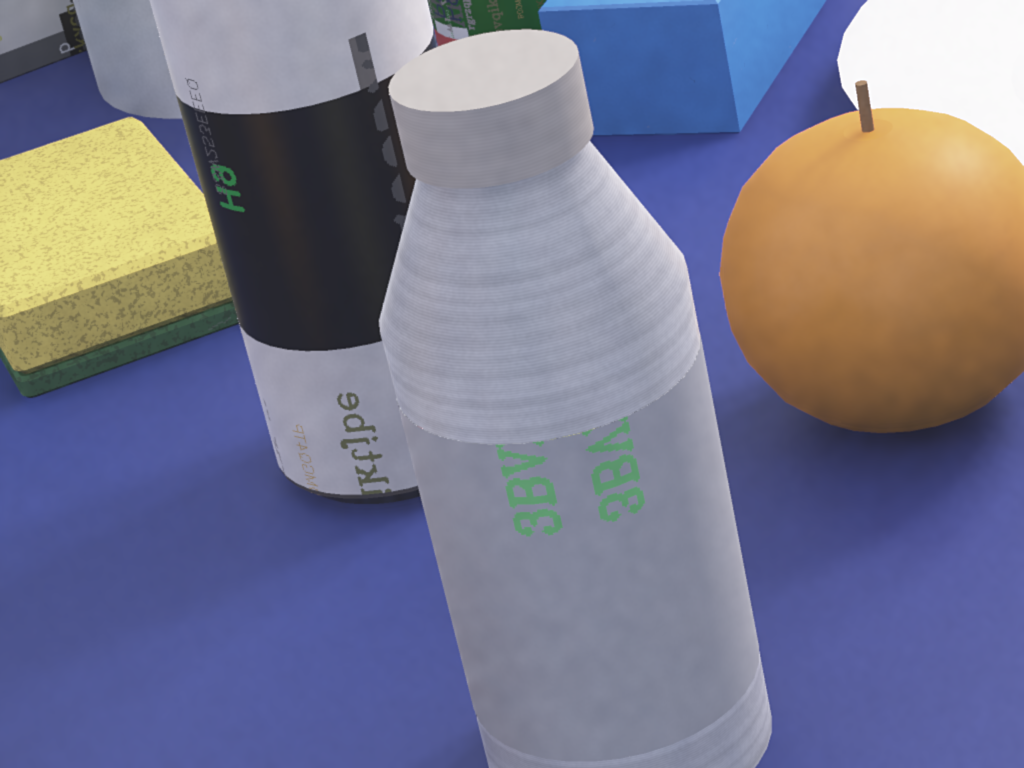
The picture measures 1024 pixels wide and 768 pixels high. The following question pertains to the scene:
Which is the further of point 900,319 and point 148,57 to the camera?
point 148,57

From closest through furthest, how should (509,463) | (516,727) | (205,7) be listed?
1. (509,463)
2. (516,727)
3. (205,7)

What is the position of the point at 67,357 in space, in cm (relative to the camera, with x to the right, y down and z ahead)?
(-10.5, -0.6, 65.7)

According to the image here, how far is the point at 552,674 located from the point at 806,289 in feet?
0.37

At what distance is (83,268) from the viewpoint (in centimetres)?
65.7

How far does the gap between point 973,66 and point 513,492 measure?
0.974 ft

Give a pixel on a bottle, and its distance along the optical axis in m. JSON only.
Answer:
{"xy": [563, 428], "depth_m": 0.435}

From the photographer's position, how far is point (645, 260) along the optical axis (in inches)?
17.24

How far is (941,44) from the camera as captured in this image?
70.6cm

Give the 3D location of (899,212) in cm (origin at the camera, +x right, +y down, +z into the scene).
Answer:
(7.4, -3.3, 53.1)

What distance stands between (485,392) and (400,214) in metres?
0.12

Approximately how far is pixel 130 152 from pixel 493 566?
0.29m

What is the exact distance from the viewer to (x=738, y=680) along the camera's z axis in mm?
472

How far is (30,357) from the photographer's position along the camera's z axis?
0.65m

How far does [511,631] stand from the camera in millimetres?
457

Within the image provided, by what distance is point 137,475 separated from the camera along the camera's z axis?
2.018 feet

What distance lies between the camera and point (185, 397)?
0.64 metres

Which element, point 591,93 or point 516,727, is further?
point 591,93
